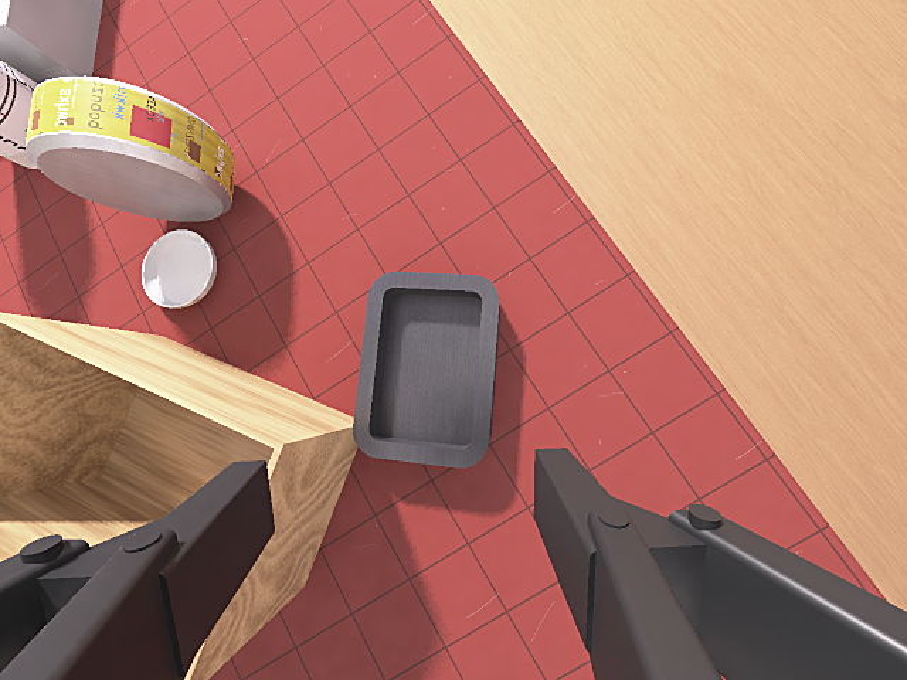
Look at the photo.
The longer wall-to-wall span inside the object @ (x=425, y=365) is 7.9 cm.
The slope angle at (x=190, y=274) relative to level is 0°.
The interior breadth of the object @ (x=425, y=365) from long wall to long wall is 5.2 cm.
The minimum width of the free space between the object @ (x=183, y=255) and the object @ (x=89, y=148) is 0.7 cm.
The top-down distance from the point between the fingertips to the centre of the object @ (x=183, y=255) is 20.4 cm.
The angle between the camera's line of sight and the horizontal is 79°.
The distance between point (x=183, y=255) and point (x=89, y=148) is 8.3 cm.
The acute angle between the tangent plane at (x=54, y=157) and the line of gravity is 0°.
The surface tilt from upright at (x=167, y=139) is 31°.
